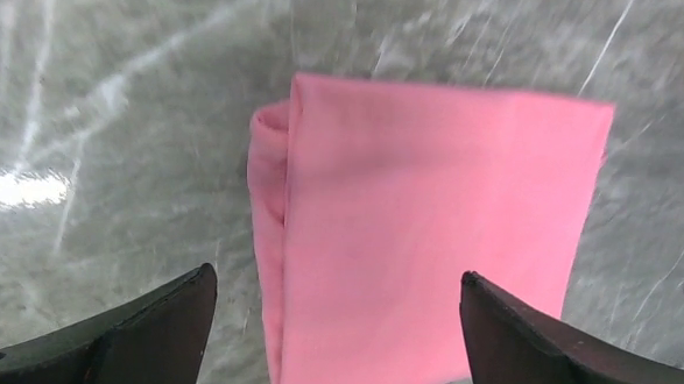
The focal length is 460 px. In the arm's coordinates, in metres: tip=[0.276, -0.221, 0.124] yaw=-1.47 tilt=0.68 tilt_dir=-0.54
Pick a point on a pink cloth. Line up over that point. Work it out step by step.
Pink cloth: pixel (392, 187)
Spot straight below the gripper: (256, 196)
Error right in the image: about 0.073 m
Error up in the image: about 0.001 m
Image right, in the arm's axes = (cos(yaw), sin(yaw)) = (cos(-1.47), sin(-1.47)) = (0.101, -0.995)
Image up, in the arm's axes = (-sin(yaw), cos(yaw)) = (0.995, 0.101)
Move = error right * image right + error up * image up = 0.073 * (0.101, -0.995) + 0.001 * (0.995, 0.101) = (0.008, -0.073) m
Target = tip + move = (0.276, -0.221) + (0.008, -0.073) = (0.284, -0.294) m
Distance to move = sqrt(0.008^2 + (-0.073)^2) = 0.073 m
Lined up already (within 0.02 m)? 0.073 >= 0.02, so no
